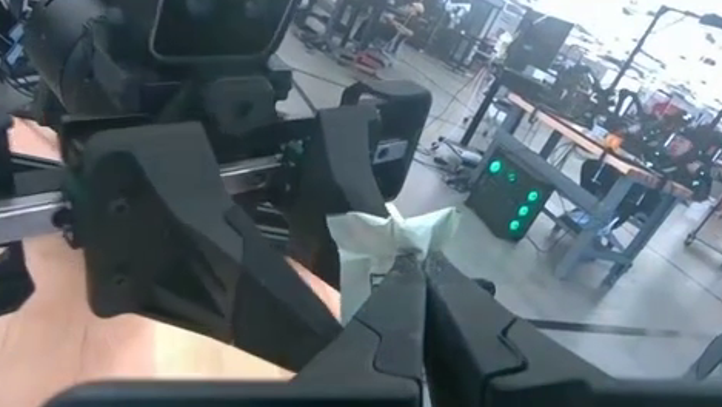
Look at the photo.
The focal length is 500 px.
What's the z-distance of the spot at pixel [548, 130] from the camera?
Roughly 146.4 in.
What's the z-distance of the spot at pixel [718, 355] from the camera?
Roughly 97.5 in.
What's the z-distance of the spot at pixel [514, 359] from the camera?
Roughly 2.5 in.
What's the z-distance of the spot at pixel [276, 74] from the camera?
Roughly 7.2 in.
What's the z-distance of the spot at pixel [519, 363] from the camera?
Roughly 2.5 in.
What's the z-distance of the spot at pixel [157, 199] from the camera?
Roughly 5.0 in.
